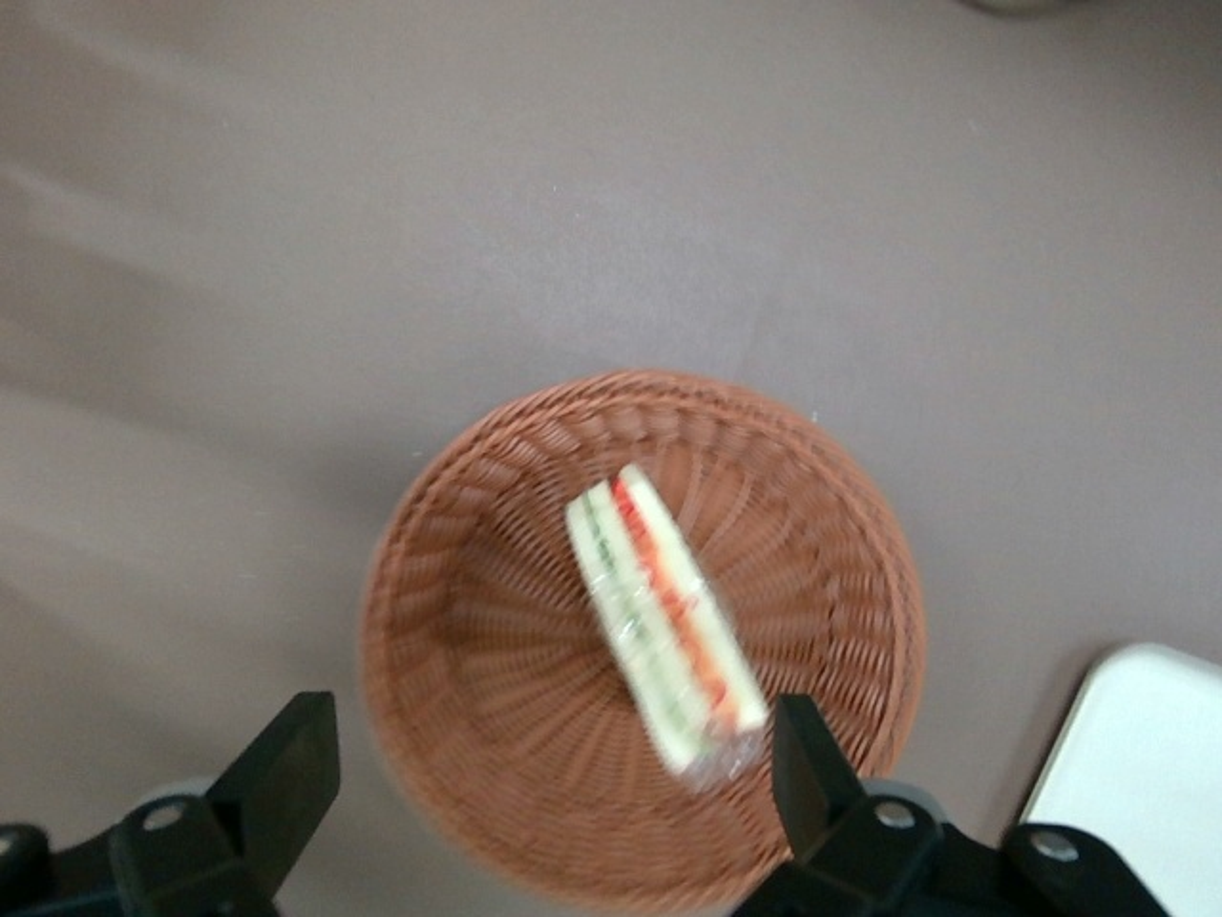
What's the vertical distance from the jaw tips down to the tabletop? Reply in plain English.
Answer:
To bring its tips level with the tabletop, the hand must descend 27.1cm.
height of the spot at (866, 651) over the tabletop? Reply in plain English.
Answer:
Measured up from the tabletop, the spot at (866, 651) is at 3.7cm.
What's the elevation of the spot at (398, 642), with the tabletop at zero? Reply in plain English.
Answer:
Relative to the tabletop, the height of the spot at (398, 642) is 3.9cm.
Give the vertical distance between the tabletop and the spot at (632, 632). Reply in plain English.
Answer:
The spot at (632, 632) is 9.7cm above the tabletop.
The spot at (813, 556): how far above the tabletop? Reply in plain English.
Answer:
Relative to the tabletop, the height of the spot at (813, 556) is 1.6cm.
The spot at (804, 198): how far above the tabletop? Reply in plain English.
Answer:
The spot at (804, 198) is 0.0cm above the tabletop.
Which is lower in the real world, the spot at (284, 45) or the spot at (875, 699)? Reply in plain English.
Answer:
The one that's lower is the spot at (284, 45).
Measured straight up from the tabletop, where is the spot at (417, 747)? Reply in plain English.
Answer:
The spot at (417, 747) is 4.3cm above the tabletop.
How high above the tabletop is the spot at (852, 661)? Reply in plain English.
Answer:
Relative to the tabletop, the height of the spot at (852, 661) is 2.8cm.
